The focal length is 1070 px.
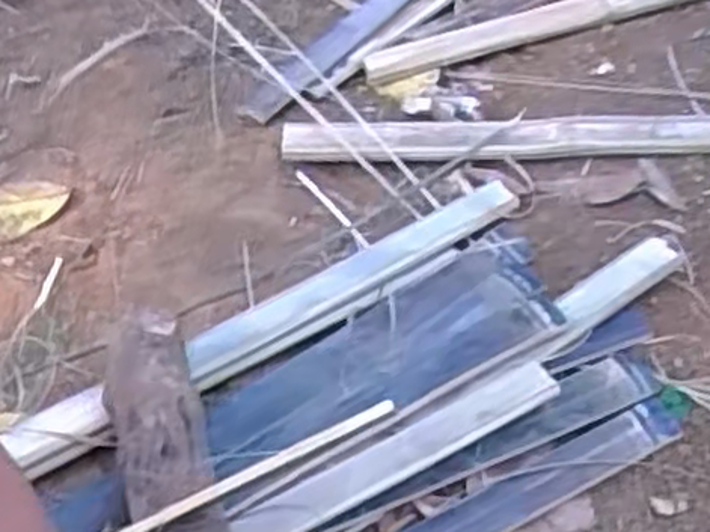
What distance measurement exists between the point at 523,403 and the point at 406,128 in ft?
0.853

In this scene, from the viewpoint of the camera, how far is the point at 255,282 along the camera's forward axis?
74.0 cm

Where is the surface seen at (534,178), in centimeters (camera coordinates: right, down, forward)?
(13.1, -6.4, 77.6)

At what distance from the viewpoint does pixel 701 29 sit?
86.3 centimetres

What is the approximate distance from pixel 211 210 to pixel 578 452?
317 mm

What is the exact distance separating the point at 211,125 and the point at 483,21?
0.235 metres

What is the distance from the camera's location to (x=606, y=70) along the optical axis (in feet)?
2.781

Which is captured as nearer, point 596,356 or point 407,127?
point 596,356

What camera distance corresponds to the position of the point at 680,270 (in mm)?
712

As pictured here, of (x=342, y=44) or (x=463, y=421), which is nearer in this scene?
(x=463, y=421)

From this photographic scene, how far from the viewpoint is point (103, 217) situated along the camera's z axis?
0.786 meters

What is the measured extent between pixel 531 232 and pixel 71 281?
320mm

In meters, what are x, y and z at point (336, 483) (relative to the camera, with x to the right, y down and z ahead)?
(-0.010, 0.125, 0.616)

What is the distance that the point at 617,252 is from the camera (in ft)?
2.388

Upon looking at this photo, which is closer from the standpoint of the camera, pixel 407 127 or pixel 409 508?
pixel 409 508

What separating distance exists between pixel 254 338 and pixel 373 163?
17.0cm

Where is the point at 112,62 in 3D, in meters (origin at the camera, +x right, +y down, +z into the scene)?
(-0.189, -0.159, 0.867)

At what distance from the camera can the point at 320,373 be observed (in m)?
0.675

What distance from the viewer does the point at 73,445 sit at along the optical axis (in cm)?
65.8

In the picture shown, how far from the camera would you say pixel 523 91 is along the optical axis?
84.8 cm

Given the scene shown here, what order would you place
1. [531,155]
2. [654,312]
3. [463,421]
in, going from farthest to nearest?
[531,155] > [654,312] > [463,421]

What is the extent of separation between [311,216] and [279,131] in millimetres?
77

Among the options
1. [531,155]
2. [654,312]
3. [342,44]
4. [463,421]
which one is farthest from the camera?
[342,44]
